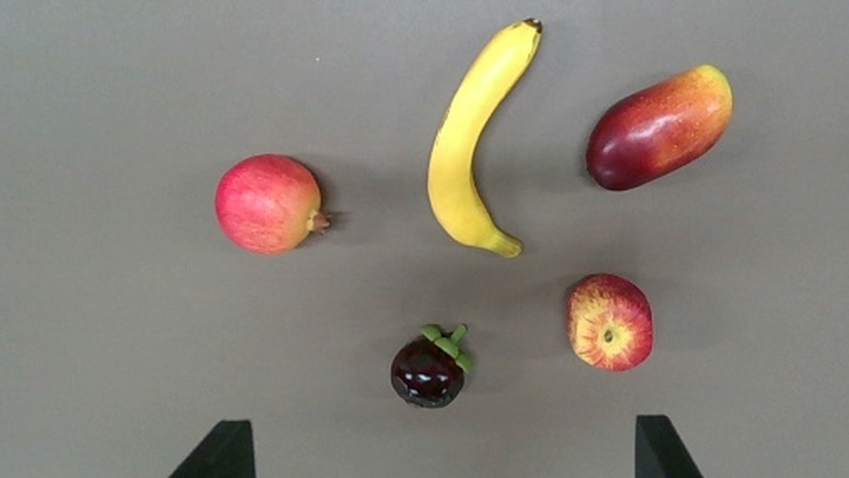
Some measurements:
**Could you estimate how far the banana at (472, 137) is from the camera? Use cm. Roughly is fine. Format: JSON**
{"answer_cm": 49}

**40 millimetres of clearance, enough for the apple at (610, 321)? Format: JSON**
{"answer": false}

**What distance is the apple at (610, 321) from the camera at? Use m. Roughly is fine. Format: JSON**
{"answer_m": 0.50}

